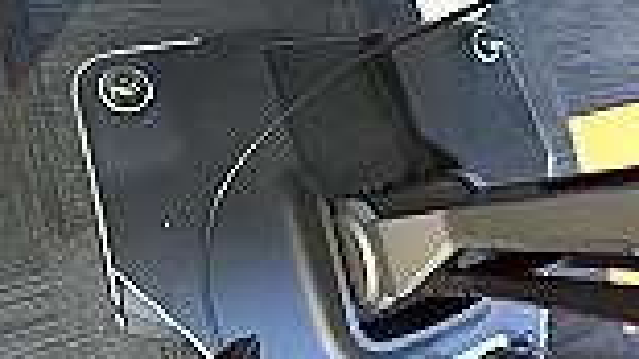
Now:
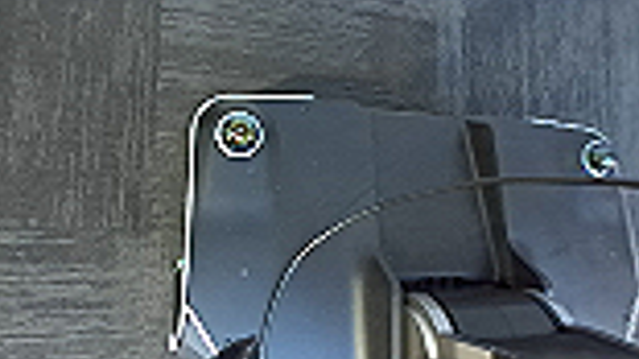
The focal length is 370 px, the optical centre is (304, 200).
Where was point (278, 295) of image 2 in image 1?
[208, 237]
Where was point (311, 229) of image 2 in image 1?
[226, 164]
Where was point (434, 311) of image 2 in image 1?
[359, 206]
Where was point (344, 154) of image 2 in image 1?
[242, 88]
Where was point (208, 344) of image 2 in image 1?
[148, 302]
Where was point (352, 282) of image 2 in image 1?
[280, 207]
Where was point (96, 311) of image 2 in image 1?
[42, 327]
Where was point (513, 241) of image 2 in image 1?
[426, 134]
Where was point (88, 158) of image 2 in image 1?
out of view
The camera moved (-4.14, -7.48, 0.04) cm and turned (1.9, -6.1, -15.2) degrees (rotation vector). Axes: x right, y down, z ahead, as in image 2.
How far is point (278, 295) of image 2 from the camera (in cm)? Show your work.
In image 1: (208, 237)
Lens distortion: small
With the camera's turn undone = (208, 237) rotated by (-1.9, 6.1, 15.2) degrees = (241, 227)
Disparity in y = 227 - 295 = -68 px
Pixels from centre = 227 - 200 = 27 px
Depth = (focal length · move down - pixels from centre · move ahead) / disparity = (370 · (-7.48) - 27 · 0.04) / (-68) = (-2767.6 - 1.08) / (-68) = -2768.68 / (-68) = 40.7 cm
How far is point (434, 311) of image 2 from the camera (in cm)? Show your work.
In image 1: (359, 206)
Lens distortion: small
With the camera's turn undone = (359, 206) rotated by (-1.9, 6.1, 15.2) degrees = (394, 238)
Disparity in y = 238 - 311 = -73 px
Pixels from centre = 238 - 200 = 38 px
Depth = (focal length · move down - pixels from centre · move ahead) / disparity = (370 · (-7.48) - 38 · 0.04) / (-73) = (-2767.6 - 1.52) / (-73) = -2769.12 / (-73) = 37.9 cm
